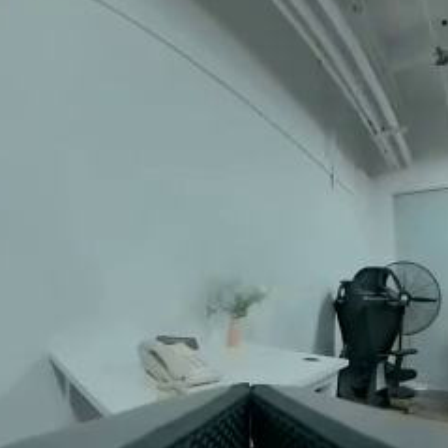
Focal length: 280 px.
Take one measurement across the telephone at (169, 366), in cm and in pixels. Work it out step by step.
Physical size ≈ 16.7 cm
Edges: (143, 366), (207, 366)
Apparent size = 207 - 143 = 64 px
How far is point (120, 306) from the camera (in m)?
0.970
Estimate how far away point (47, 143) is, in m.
0.802
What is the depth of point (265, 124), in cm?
177.2
